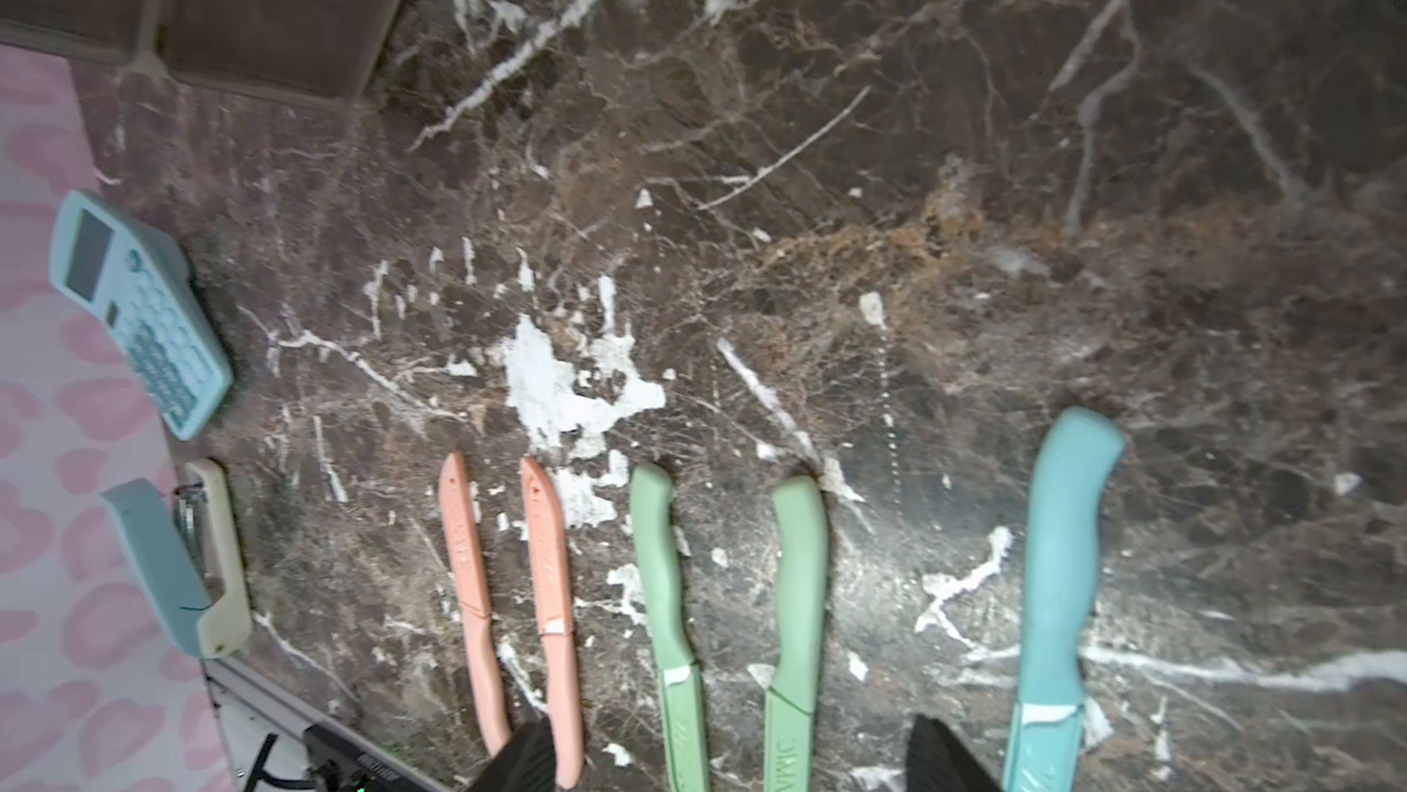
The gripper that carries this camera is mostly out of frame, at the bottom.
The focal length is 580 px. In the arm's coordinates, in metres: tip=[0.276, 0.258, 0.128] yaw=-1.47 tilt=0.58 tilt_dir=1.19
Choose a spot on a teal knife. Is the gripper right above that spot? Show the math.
Teal knife: pixel (650, 481)
Where the gripper would land: (905, 524)
Offset right in the picture: about -0.099 m
Offset up in the picture: about 0.001 m
Picture right, in the arm's axes = (cos(yaw), sin(yaw)) = (cos(-1.47), sin(-1.47)) = (0.101, -0.995)
Picture up, in the arm's axes = (-sin(yaw), cos(yaw)) = (0.995, 0.101)
Move = offset right * picture right + offset up * picture up = -0.099 * (0.101, -0.995) + 0.001 * (0.995, 0.101) = (-0.009, 0.099) m
Goal = tip + move = (0.276, 0.258) + (-0.009, 0.099) = (0.267, 0.357) m
Distance to move = sqrt((-0.009)^2 + 0.099^2) = 0.099 m
Lined up (within 0.02 m)? 0.099 >= 0.02, so no
